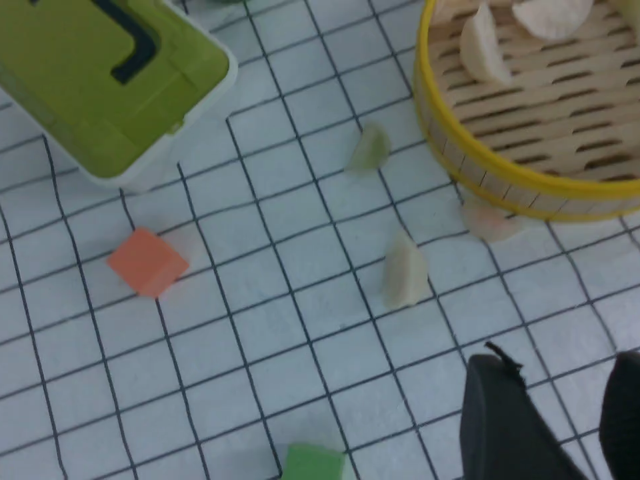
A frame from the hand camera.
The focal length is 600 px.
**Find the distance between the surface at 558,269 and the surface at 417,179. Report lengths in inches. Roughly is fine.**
5 inches

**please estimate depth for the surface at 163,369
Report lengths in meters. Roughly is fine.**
0.44 meters

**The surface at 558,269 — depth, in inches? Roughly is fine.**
17 inches

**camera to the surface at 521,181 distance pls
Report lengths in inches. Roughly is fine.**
15 inches

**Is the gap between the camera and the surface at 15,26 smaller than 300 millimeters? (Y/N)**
N

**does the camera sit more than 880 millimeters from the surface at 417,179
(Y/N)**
N

